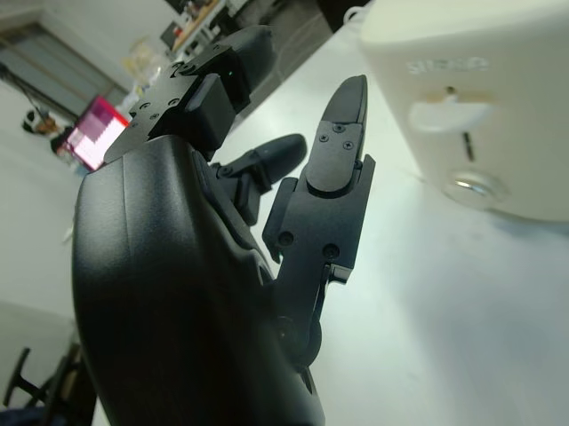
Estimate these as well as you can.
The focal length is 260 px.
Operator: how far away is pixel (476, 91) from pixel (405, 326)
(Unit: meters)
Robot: 0.156m
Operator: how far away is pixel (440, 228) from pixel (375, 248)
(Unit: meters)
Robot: 0.052m
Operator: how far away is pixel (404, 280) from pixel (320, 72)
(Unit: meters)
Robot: 0.377m
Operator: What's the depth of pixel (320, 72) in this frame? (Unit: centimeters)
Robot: 45.0cm
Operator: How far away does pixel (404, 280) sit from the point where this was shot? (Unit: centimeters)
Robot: 20.6cm
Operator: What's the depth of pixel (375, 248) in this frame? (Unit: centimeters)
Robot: 23.2cm
